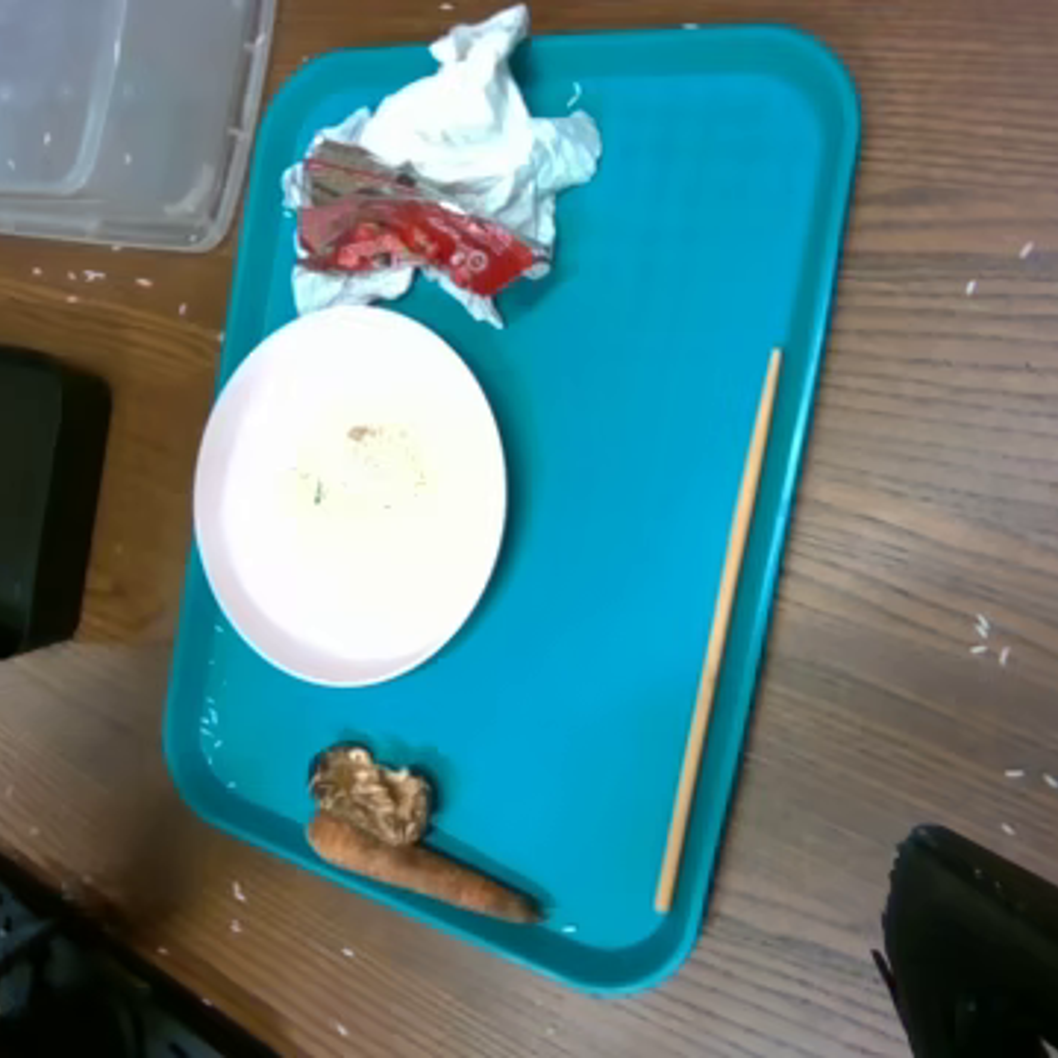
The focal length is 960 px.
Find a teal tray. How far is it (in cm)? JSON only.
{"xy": [539, 718], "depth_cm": 43.3}
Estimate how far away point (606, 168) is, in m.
0.423
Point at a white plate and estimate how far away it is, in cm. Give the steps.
Location: (351, 465)
Edges: (349, 310), (349, 686)
Span in pixels = 686 - 310 = 376 px
Actual span ≈ 18.5 cm
Depth = focal length · actual span / span in pixels = 960 · 18.5 / 376 = 47.2 cm
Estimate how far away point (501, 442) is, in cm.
44.6
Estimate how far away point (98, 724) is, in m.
0.576
